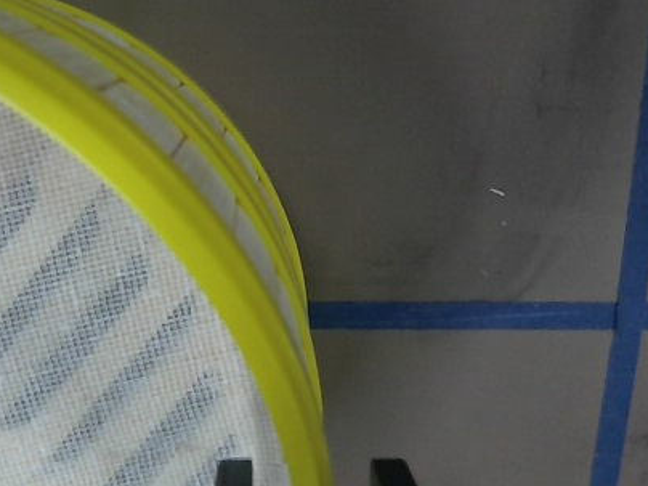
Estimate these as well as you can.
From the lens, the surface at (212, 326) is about 155 millimeters away.
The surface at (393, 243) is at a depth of 244 millimeters.
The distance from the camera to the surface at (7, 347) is 154 millimeters.
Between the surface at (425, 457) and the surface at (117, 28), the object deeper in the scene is the surface at (425, 457).
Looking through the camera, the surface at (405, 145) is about 235 millimeters away.
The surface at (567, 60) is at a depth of 231 millimeters.
